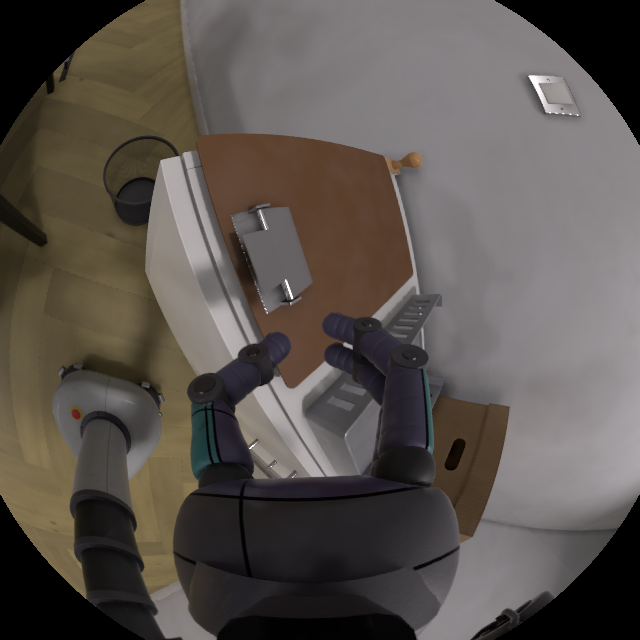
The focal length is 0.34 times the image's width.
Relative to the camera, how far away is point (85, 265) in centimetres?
46.6

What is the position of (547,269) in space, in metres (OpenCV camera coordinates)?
(0.436, -0.097, 0.249)

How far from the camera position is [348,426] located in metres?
0.19

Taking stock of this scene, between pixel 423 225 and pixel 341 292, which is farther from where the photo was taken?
pixel 423 225

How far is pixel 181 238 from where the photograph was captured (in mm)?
134

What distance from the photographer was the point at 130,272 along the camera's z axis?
2.021 feet

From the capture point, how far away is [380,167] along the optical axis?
0.938ft

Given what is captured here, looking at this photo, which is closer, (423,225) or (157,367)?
(423,225)

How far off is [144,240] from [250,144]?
834mm

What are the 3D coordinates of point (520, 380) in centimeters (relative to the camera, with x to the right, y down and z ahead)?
(50.2, 15.2, 37.2)

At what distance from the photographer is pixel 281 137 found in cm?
15.5

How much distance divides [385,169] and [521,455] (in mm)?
928

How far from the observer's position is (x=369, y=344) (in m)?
0.07

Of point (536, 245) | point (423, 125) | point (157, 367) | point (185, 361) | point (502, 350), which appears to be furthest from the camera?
point (185, 361)

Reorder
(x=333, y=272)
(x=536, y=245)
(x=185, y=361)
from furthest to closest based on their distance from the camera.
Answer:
(x=185, y=361) > (x=536, y=245) > (x=333, y=272)

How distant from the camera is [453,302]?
435 millimetres

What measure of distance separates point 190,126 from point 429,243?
3.917 ft

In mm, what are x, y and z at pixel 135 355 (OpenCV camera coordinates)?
(-737, 142, 651)

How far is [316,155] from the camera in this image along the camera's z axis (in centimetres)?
18.9

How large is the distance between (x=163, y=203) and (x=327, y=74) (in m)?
0.56

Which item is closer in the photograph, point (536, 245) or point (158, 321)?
point (536, 245)

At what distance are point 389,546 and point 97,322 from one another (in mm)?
995

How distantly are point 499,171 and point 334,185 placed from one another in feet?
1.09
